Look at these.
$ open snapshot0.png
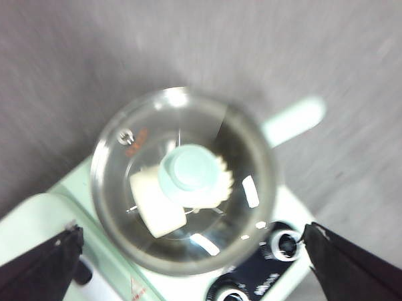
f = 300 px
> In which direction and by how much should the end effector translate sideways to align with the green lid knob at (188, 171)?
Left 0.6 centimetres
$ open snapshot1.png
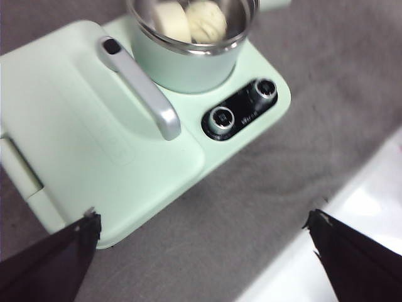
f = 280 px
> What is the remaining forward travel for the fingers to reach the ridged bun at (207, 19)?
29.6 centimetres
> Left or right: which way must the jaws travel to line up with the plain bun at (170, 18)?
Left
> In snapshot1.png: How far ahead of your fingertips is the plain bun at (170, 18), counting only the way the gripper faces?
27.9 centimetres
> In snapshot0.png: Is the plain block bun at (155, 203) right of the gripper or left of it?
Left
